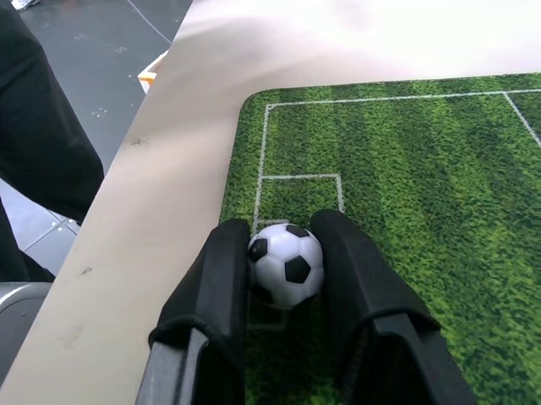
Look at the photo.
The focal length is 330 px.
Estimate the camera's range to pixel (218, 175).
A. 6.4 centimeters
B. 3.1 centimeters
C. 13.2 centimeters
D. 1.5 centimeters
C
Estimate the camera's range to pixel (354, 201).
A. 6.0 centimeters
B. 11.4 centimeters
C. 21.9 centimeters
B
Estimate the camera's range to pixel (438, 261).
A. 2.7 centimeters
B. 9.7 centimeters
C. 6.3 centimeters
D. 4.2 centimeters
B
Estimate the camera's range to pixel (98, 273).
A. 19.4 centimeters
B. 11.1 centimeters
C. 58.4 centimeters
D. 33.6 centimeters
B
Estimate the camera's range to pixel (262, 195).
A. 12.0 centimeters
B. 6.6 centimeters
A
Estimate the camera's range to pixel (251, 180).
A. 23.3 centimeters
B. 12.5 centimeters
B
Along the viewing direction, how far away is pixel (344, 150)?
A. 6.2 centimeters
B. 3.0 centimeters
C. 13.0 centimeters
C
